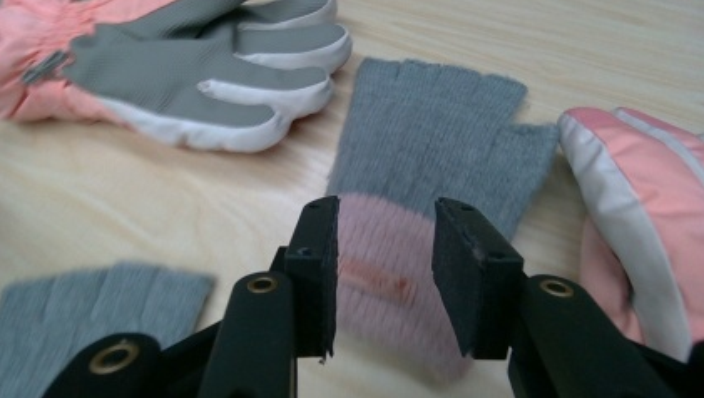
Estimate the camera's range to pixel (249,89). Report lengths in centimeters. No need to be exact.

From where the picture was taken, pixel (249,89) is about 19 centimetres away.

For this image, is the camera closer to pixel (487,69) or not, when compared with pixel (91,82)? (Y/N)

N

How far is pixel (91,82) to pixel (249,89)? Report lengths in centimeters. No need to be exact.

The direct distance between pixel (91,82) and pixel (249,89) works out to 8 centimetres.

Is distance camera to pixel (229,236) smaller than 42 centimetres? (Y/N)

Y

